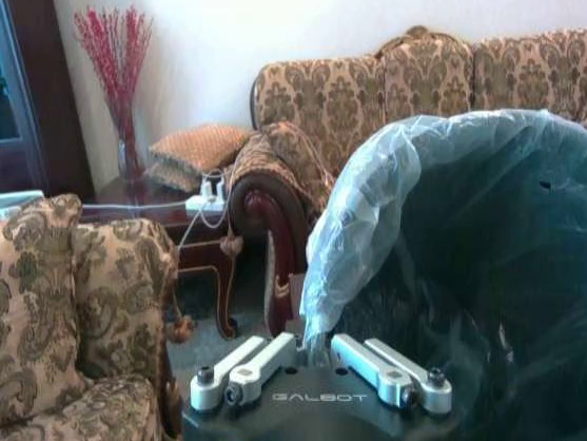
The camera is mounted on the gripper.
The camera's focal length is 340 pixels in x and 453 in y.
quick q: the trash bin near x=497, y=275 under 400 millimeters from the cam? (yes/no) Yes
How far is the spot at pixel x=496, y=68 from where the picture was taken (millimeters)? ~1952 millimeters
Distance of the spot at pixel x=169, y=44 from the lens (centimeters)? ~210.7 centimeters
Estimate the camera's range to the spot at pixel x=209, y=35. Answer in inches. ~83.0 inches
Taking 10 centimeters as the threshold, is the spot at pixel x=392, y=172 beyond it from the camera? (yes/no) Yes
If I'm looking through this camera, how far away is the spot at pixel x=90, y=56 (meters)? ~1.903 meters
